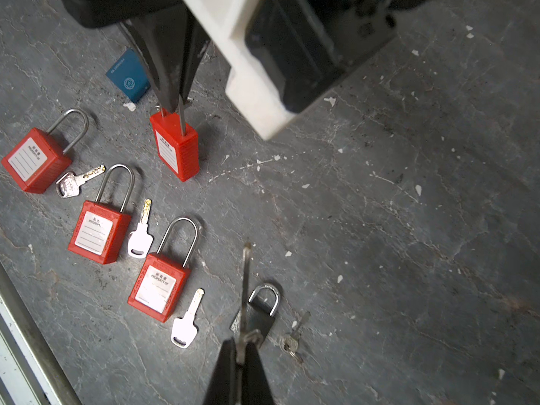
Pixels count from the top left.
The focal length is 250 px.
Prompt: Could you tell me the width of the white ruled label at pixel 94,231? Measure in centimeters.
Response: 2.7cm

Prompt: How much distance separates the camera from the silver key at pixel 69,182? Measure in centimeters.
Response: 25.4cm

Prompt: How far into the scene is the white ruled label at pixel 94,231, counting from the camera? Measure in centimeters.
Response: 23.0cm

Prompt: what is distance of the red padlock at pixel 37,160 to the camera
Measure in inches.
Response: 9.4in

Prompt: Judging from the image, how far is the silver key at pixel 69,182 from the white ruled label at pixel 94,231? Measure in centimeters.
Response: 6.3cm

